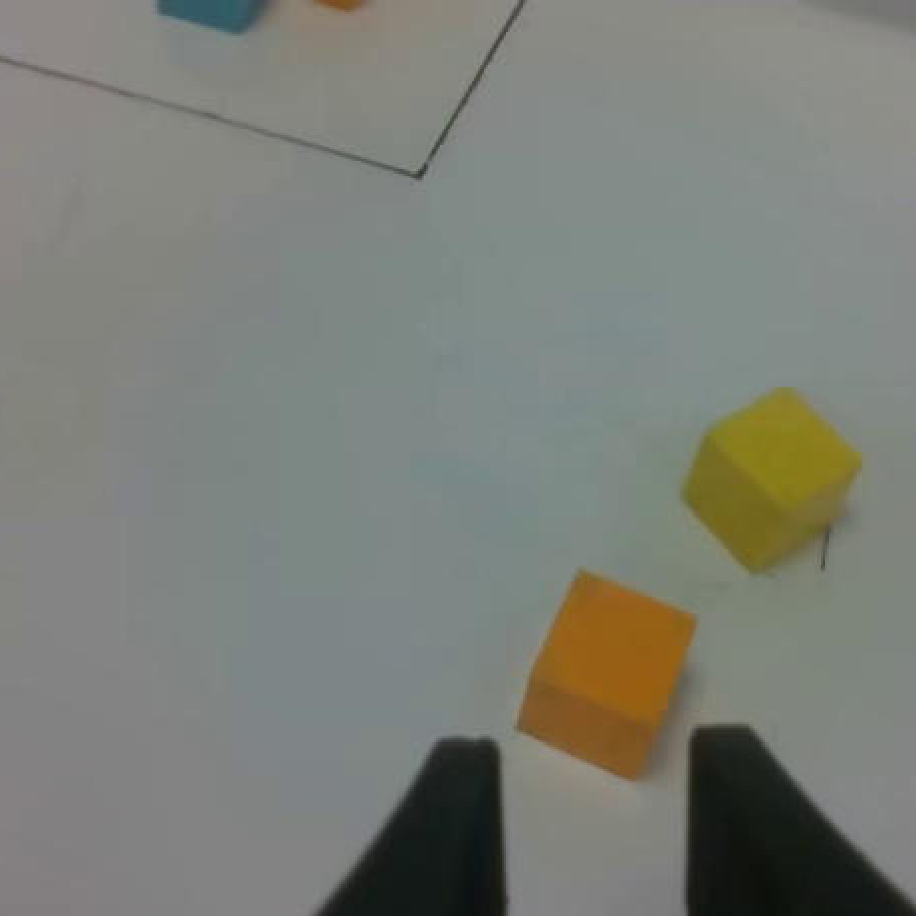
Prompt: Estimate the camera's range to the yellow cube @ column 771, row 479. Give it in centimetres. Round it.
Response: Close to 41 centimeters.

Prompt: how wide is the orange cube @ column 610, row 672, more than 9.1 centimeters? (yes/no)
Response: No.

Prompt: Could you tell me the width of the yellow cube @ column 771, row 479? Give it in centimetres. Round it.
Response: Maybe 5 centimeters.

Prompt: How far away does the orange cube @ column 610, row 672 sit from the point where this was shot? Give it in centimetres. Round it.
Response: The camera is 36 centimeters from the orange cube @ column 610, row 672.

